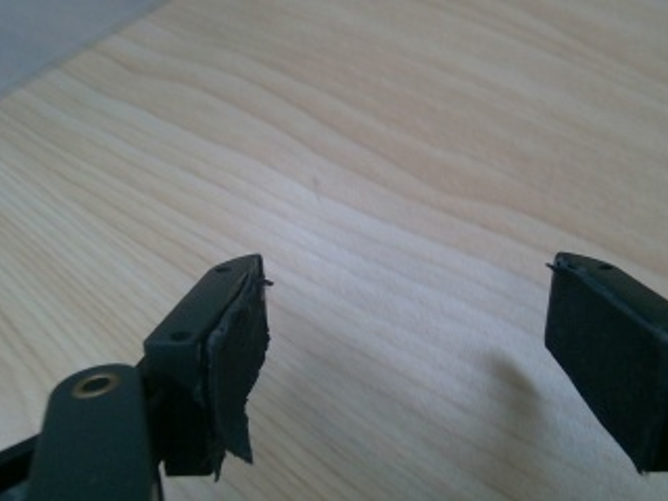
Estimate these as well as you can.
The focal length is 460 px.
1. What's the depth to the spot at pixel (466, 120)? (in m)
Roughly 0.160 meters.
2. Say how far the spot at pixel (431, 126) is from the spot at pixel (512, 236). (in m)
Roughly 0.052 meters.
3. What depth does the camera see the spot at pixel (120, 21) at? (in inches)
Roughly 8.0 inches.
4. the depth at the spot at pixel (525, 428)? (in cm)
Roughly 10.4 centimeters.
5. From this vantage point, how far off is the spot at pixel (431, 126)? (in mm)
Roughly 160 millimeters.
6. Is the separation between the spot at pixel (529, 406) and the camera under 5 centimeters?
No.
